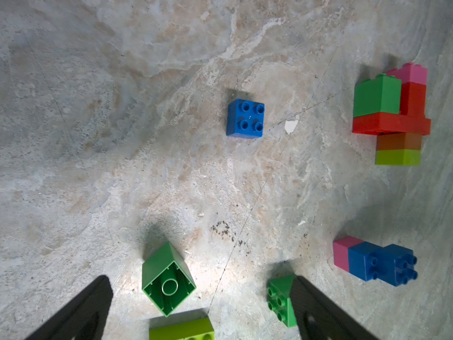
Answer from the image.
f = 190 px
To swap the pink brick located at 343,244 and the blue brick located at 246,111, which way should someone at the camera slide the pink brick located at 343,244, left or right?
left

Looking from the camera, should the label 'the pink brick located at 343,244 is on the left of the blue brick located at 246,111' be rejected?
yes

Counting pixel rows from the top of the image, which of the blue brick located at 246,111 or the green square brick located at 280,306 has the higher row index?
the green square brick

